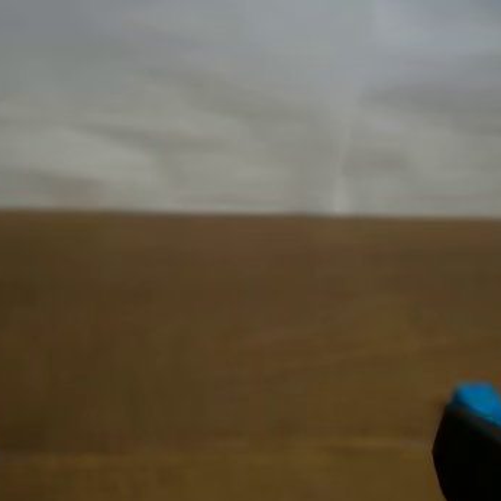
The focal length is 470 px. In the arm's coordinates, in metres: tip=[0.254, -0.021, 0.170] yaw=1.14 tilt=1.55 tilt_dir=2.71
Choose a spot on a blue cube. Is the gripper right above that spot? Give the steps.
Blue cube: at (478, 401)
Where the gripper would land: below the image
Error right in the image ≈ 0.190 m
Error up in the image ≈ 0.184 m
Image right, in the arm's axes = (cos(yaw), sin(yaw)) = (cos(1.14), sin(1.14)) = (0.418, 0.909)
Image up, in the arm's axes = (-sin(yaw), cos(yaw)) = (-0.909, 0.418)
Move = error right × image right + error up × image up = 0.190 × (0.418, 0.909) + 0.184 × (-0.909, 0.418) = (-0.088, 0.250) m
New position = tip + move = (0.254, -0.021) + (-0.088, 0.250) = (0.166, 0.229) m
Length of the move = √((-0.088)² + 0.250²) = 0.265 m
Lined up (within 0.02 m)? 0.265 ≥ 0.02, so no
